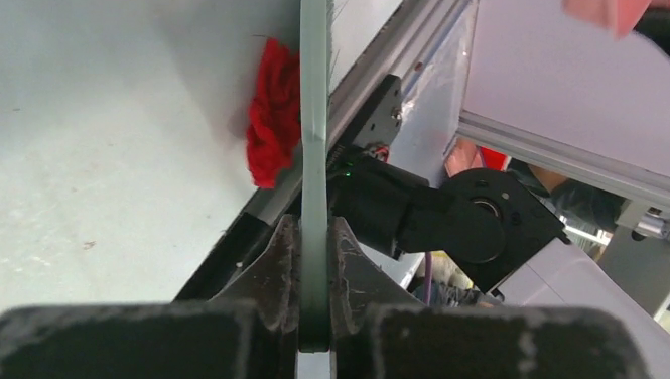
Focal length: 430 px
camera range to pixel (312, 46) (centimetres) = 10.6
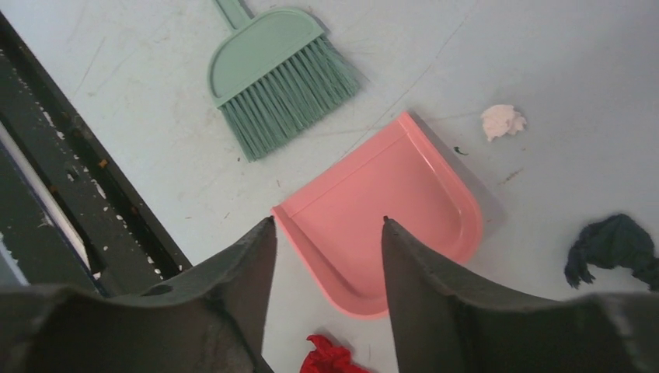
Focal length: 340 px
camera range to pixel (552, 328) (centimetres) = 4.0
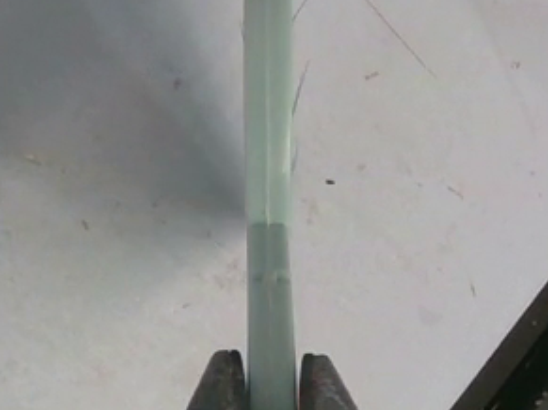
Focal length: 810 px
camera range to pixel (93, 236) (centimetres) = 29.2
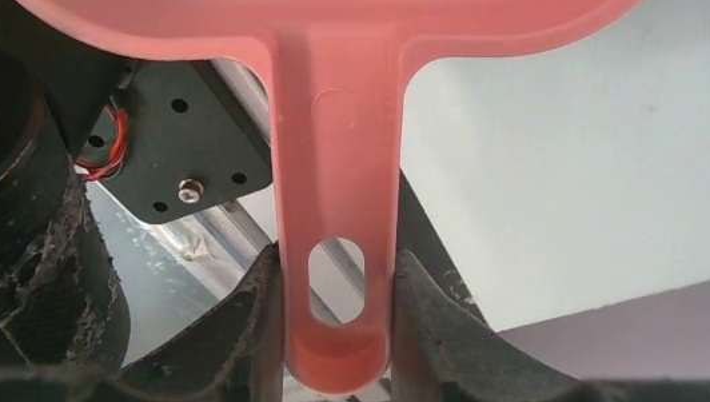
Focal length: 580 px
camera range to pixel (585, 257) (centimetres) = 28.8
